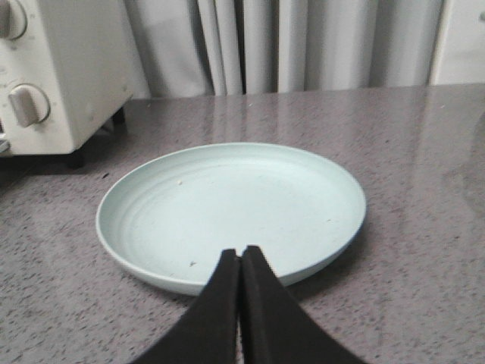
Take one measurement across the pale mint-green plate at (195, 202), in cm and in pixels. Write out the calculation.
Real span: about 19.0 cm
Opposite edges: (97, 231), (365, 202)
Apparent span = sqrt((365 - 97)^2 + (231 - 202)^2) = 270 px
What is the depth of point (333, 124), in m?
0.496
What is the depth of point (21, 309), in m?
0.229
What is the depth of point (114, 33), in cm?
46.6
